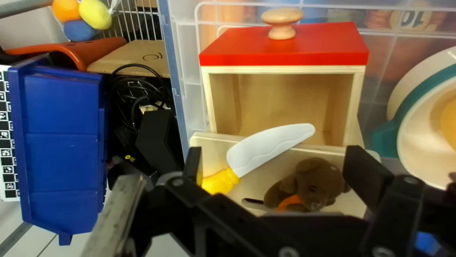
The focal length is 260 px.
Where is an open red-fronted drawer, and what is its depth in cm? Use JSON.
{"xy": [246, 44], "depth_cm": 20.7}
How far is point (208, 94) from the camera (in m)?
0.21
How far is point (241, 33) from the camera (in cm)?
24.2
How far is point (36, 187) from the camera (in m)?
0.49
